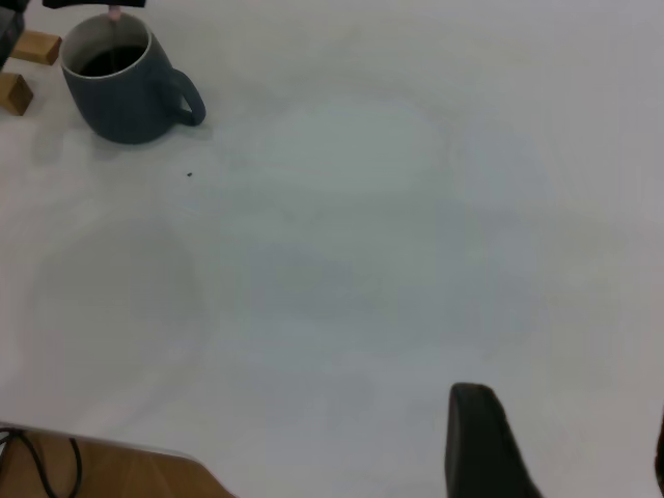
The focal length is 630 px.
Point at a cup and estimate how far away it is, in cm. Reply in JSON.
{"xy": [126, 87], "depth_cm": 55.6}
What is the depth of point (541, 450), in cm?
45.6
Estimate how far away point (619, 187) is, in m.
0.570
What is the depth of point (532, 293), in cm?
52.0
